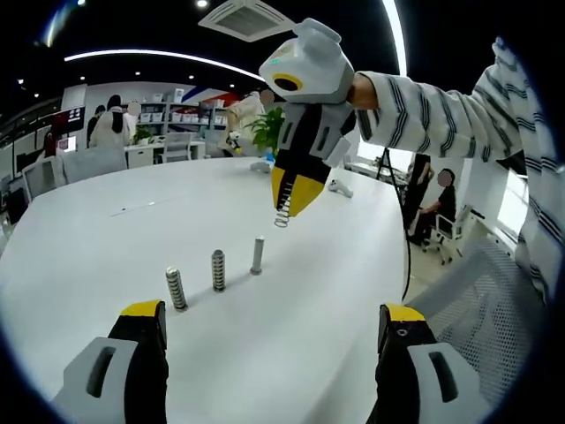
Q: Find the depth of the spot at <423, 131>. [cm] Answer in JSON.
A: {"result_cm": 15.5}
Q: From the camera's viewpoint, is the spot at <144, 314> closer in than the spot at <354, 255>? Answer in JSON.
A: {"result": true}
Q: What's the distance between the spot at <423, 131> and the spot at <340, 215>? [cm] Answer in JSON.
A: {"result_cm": 40.0}
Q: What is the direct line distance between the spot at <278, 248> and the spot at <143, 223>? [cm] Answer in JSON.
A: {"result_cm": 29.1}
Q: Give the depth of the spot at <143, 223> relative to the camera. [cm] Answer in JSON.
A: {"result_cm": 32.4}
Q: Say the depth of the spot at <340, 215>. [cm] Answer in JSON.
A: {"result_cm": 54.4}
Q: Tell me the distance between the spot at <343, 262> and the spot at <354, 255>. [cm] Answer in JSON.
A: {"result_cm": 4.2}
